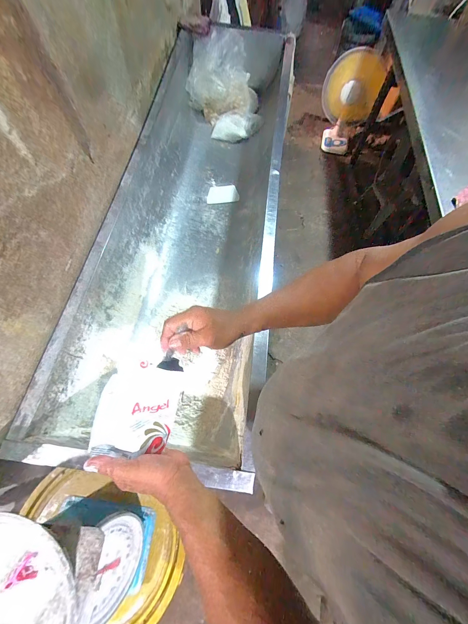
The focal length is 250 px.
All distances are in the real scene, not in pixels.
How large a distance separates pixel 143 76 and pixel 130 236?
0.635 m

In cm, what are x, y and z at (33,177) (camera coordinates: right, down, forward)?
(-42.1, -28.4, 53.2)

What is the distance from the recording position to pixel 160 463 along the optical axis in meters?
0.357

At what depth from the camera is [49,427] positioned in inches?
24.18

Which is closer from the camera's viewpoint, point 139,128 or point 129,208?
point 129,208

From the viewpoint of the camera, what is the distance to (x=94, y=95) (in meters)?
0.703

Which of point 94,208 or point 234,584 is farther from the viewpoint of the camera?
point 94,208

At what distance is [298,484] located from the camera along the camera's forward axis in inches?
9.70

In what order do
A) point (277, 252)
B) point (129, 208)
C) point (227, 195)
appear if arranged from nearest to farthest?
point (129, 208) < point (227, 195) < point (277, 252)

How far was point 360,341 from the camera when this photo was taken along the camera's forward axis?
238mm

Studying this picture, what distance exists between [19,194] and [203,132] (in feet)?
3.656

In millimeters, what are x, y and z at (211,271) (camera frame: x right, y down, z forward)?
(-93, -173, 1063)

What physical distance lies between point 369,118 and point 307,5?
0.901 m

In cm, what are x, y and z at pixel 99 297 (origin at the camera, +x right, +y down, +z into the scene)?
(-39.6, -4.3, 74.3)

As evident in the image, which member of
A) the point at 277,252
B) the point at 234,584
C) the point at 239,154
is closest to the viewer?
the point at 234,584

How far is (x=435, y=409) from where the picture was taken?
0.161m

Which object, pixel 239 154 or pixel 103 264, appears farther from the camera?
pixel 239 154

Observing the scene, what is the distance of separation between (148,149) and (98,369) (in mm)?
789

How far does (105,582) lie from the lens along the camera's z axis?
562 millimetres

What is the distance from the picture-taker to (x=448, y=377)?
0.160 m

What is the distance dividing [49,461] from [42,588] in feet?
0.644

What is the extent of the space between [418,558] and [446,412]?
8.1 cm

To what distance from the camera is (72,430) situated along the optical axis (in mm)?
679
